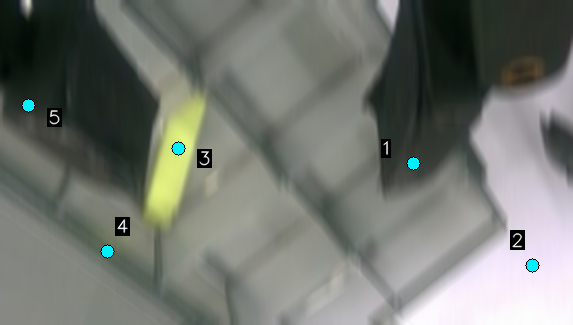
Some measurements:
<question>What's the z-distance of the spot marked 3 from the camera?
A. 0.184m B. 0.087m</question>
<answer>A</answer>
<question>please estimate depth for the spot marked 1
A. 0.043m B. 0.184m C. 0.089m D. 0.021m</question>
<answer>C</answer>
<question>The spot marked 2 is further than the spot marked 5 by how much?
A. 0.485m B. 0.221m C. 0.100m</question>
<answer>B</answer>
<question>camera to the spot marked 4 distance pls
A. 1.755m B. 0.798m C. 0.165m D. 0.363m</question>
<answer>C</answer>
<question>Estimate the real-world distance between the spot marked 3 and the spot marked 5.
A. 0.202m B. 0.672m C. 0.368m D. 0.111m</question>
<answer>D</answer>
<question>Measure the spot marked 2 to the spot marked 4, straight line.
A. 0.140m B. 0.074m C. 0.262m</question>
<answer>C</answer>
